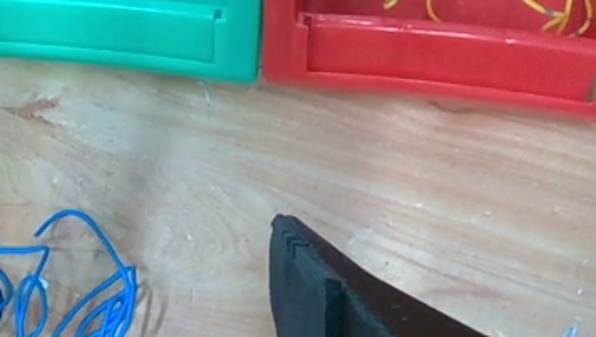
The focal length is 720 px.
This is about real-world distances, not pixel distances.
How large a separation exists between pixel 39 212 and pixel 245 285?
8.8cm

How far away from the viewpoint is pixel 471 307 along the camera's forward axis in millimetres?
272

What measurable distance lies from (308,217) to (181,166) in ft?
0.172

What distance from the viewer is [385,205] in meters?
0.277

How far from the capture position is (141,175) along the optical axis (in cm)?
28.1

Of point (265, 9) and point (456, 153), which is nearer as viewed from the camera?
point (265, 9)

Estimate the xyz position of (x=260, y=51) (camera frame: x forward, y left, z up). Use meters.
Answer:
(0.248, 0.014, 0.040)

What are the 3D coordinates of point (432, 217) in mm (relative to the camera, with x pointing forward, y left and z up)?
(276, -47, -17)

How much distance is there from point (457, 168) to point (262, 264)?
0.261 feet

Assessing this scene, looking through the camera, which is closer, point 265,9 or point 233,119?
point 265,9

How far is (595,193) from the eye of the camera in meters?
0.277

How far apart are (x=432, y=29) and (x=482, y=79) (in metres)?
0.024

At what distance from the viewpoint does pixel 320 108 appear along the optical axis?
283 mm

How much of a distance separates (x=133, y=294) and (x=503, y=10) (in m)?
0.174

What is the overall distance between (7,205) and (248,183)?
3.91 inches

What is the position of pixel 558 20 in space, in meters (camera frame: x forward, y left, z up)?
(0.276, -0.090, 0.053)

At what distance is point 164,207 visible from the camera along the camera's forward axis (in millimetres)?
279

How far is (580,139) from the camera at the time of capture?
27.9 centimetres

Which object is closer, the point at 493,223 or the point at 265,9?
the point at 265,9

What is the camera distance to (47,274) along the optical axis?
0.905ft

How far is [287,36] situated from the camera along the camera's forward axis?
0.240m
